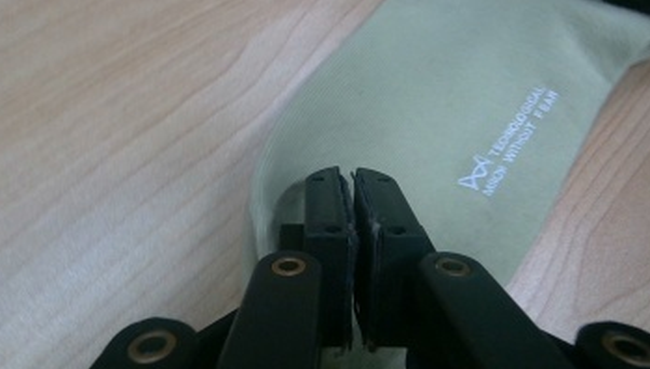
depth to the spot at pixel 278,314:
60 millimetres
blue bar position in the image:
no blue bar in view
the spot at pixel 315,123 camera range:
112 millimetres
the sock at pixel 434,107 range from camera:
120 millimetres
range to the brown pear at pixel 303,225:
brown pear not visible
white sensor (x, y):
no white sensor in this image
